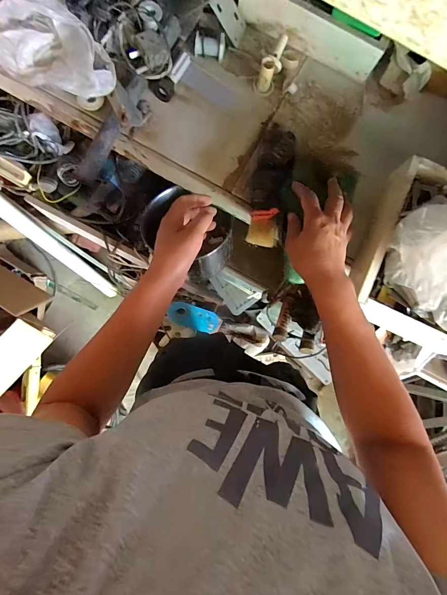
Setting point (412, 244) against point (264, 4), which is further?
point (264, 4)

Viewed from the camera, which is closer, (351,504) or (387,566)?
(387,566)

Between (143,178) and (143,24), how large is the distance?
32.6 cm

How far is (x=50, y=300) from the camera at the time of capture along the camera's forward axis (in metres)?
1.337

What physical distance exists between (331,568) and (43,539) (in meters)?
0.155

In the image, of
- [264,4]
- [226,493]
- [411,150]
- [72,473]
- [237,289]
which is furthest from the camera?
[237,289]

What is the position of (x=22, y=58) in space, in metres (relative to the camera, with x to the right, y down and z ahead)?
(-0.256, -0.304, 0.406)

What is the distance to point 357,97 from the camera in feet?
1.758

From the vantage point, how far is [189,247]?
405mm

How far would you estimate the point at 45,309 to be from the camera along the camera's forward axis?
4.313ft

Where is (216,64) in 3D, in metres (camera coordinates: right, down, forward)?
(-0.012, -0.375, 0.513)

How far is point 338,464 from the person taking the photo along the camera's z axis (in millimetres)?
271

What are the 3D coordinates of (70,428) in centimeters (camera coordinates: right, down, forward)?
(-12.4, 10.7, 25.9)

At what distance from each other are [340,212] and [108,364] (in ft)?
1.180

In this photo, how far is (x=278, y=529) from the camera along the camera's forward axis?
7.81 inches

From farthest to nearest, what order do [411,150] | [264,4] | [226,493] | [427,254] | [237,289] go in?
[237,289]
[411,150]
[264,4]
[427,254]
[226,493]

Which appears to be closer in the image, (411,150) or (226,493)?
(226,493)

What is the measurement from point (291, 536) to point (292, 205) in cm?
40.4

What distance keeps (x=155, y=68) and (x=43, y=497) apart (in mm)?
530

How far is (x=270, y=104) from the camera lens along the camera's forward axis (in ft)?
1.697

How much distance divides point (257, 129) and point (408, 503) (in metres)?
0.520

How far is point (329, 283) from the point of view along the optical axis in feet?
1.274

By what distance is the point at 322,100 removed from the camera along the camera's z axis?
525 millimetres
